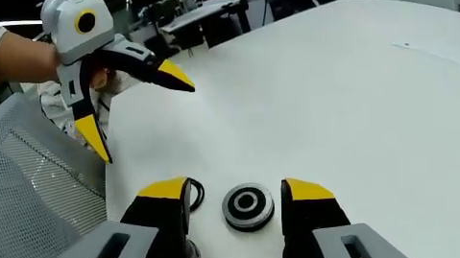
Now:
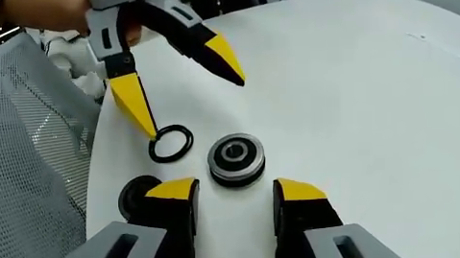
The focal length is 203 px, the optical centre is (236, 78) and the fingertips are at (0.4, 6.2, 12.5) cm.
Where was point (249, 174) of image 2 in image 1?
[261, 220]
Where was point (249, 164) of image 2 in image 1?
[260, 212]
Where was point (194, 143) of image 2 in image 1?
[205, 193]
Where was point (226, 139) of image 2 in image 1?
[236, 189]
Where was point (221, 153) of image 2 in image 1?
[234, 204]
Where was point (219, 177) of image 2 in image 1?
[234, 225]
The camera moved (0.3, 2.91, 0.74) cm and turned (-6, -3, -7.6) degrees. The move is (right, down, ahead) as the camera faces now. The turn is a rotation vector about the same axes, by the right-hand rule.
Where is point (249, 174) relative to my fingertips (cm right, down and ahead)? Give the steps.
Match in image 1: (261, 220)
Lens distortion: too large to triangulate
Estimated depth ≈ 12.7 cm
Right of the camera ≈ 0.9 cm
Down from the camera ≈ 6.6 cm
Offset = (right, down, depth) - fingertips = (0.9, 6.6, 12.7) - (0.4, 6.2, 12.5) = (0.5, 0.4, 0.2) cm
Between the fingers? yes
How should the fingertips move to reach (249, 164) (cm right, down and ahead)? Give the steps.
Match in image 1: (260, 212)
Lens distortion: too large to triangulate
Estimated depth ≈ 13.1 cm
Right of the camera ≈ 0.9 cm
Down from the camera ≈ 5.9 cm
Offset = (right, down, depth) - fingertips = (0.9, 5.9, 13.1) - (0.4, 6.2, 12.5) = (0.5, -0.3, 0.6) cm
Between the fingers? maybe
